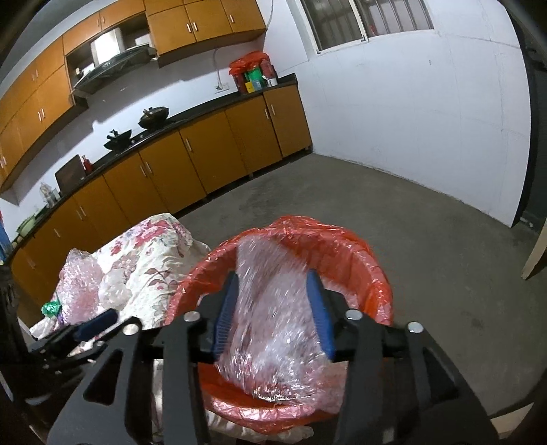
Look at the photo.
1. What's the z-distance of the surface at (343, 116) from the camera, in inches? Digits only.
57.7
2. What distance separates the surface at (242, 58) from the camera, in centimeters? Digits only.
175.7
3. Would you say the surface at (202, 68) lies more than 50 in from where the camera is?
yep
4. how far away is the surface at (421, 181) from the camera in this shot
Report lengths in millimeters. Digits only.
1115
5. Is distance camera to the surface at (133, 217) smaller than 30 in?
nope
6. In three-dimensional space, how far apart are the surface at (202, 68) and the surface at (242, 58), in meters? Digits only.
0.438
